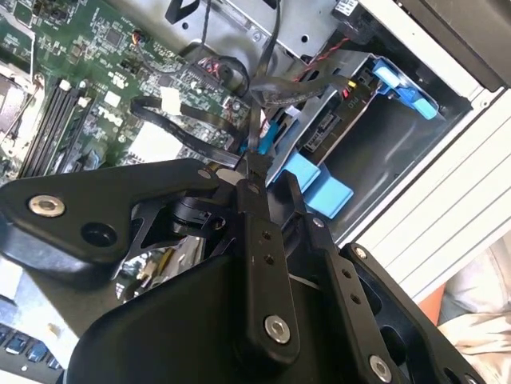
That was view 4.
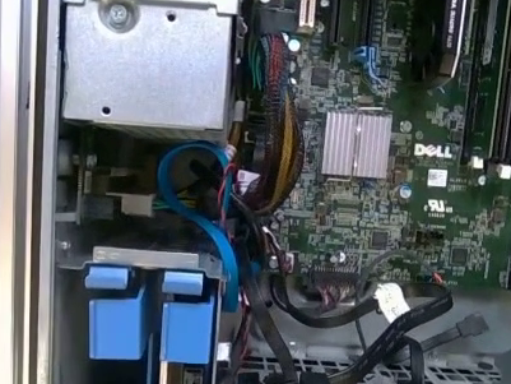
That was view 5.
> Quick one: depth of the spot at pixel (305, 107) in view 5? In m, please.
0.340
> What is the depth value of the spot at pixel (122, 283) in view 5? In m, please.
0.203
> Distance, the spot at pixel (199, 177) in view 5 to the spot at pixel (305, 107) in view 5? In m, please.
0.096
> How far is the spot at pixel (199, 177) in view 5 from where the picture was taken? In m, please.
0.285
